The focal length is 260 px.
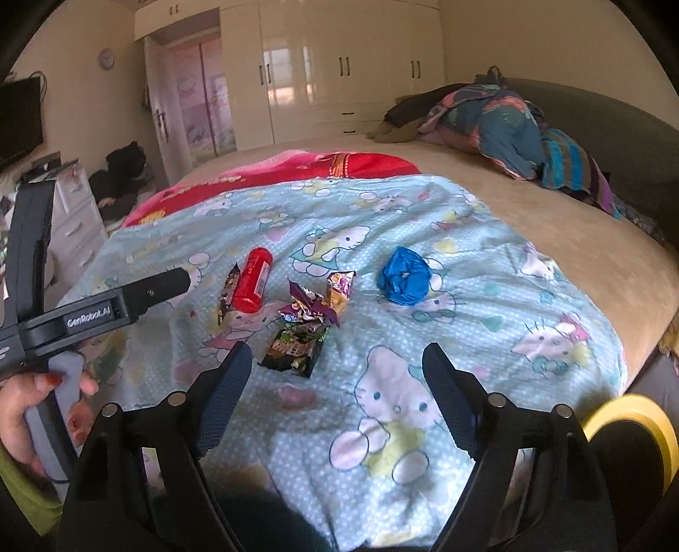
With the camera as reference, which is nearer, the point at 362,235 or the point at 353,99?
the point at 362,235

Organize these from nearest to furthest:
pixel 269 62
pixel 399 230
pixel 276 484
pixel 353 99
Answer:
pixel 276 484
pixel 399 230
pixel 269 62
pixel 353 99

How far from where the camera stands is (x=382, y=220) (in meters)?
0.435

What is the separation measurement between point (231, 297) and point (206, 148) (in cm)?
361.2

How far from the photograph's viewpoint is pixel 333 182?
0.566m

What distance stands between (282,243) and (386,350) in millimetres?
237

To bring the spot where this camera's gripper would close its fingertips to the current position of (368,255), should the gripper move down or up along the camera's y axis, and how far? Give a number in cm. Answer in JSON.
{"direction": "up", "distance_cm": 6.9}

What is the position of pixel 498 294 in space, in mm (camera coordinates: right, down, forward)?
(193, 19, 272)

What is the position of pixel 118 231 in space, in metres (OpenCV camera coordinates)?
(-0.579, -0.126, 0.498)

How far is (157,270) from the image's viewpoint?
0.357 metres

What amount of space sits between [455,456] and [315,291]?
0.235 metres

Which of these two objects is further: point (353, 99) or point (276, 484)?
point (353, 99)

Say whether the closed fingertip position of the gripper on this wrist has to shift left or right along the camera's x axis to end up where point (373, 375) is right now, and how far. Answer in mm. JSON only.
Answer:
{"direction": "right", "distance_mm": 29}

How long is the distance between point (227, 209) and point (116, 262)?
27.5cm

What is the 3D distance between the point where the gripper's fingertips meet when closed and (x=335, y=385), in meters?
0.093

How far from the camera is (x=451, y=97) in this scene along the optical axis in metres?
1.014

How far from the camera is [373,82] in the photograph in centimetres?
214.5

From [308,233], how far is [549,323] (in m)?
0.361

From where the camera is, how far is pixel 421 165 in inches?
35.06

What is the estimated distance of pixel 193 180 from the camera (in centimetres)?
99.0

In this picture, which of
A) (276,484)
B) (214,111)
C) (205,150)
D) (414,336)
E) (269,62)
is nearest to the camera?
(276,484)

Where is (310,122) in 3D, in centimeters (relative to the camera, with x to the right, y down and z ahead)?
(-27.9, -162.2, 233.8)

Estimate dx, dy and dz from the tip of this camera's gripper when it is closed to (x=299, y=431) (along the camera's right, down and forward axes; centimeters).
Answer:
(-2.9, 7.3, 3.4)

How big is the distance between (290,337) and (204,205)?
46.6cm

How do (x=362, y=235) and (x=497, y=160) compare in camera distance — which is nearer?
(x=362, y=235)

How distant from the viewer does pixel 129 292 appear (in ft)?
0.368

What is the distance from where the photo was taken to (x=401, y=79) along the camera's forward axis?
215.2 centimetres
